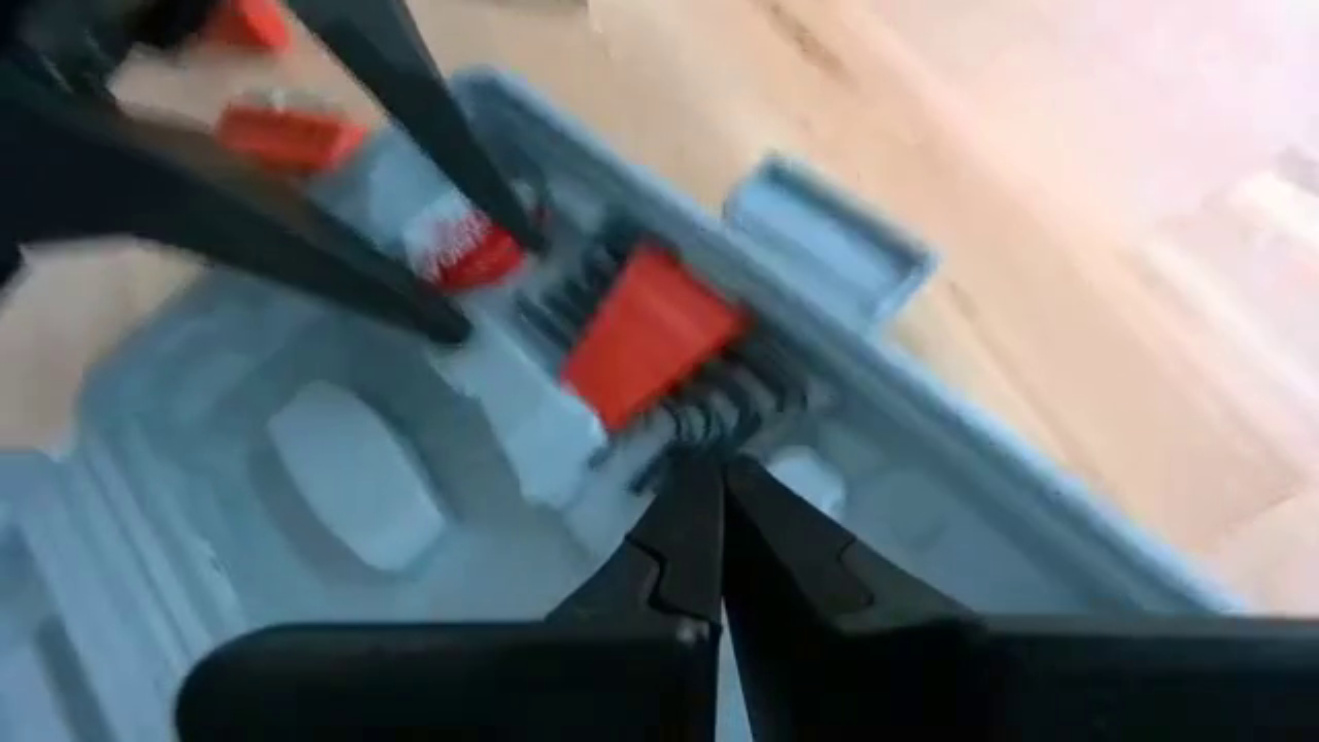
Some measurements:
Measure the width of the red bit holder seen at (x=666, y=322) from the image. [cm]
=> approx. 3.5cm
Estimate depth: the red bit holder seen at (x=666, y=322). [cm]
=> approx. 14.0cm
